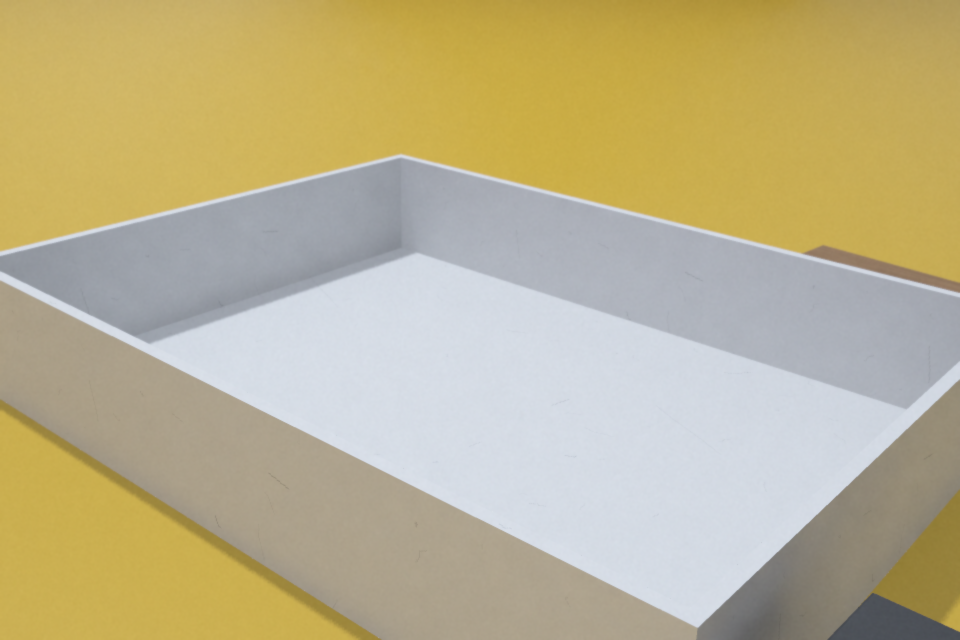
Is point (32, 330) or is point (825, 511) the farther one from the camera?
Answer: point (32, 330)
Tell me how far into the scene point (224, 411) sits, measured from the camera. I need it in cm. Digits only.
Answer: 27.8
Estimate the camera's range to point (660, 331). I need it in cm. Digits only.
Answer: 43.2
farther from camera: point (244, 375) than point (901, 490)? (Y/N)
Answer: Y
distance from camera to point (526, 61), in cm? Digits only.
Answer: 105.1
